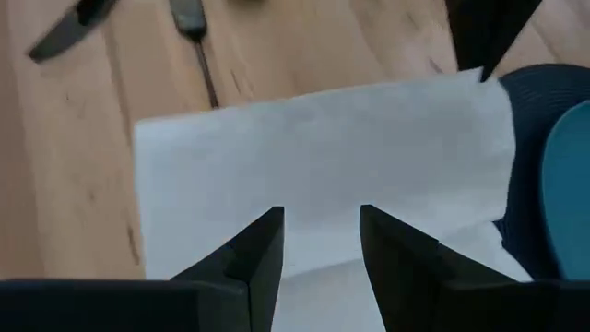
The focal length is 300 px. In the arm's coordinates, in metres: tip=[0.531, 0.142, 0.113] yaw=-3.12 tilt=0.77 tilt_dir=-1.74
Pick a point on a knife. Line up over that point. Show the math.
Knife: pixel (87, 14)
Where the gripper would land: (285, 255)
Offset right in the picture ≈ -0.161 m
Offset up in the picture ≈ 0.176 m
Picture right, in the arm's axes = (cos(yaw), sin(yaw)) = (cos(-3.12), sin(-3.12)) = (-1.000, -0.022)
Picture up, in the arm's axes = (-sin(yaw), cos(yaw)) = (0.022, -1.000)
Move = offset right × picture right + offset up × picture up = -0.161 × (-1.000, -0.022) + 0.176 × (0.022, -1.000) = (0.165, -0.172) m
Goal = tip + move = (0.531, 0.142) + (0.165, -0.172) = (0.696, -0.030) m
Length of the move = √(0.165² + (-0.172)²) = 0.238 m
Lined up before moving (within 0.02 m)? 0.238 ≥ 0.02, so no
